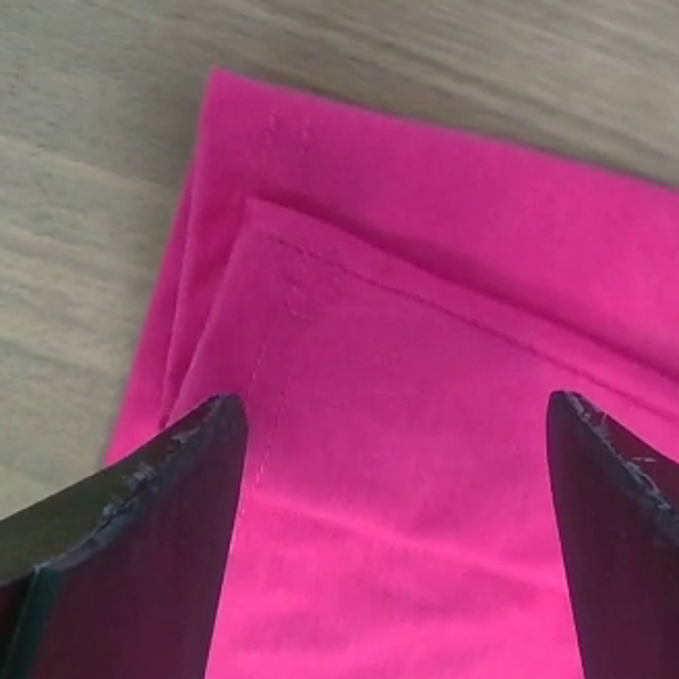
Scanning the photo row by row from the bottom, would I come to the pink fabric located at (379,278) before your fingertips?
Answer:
no
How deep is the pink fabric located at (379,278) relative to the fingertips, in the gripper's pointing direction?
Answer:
0.028 m
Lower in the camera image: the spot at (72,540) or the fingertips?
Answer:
the spot at (72,540)
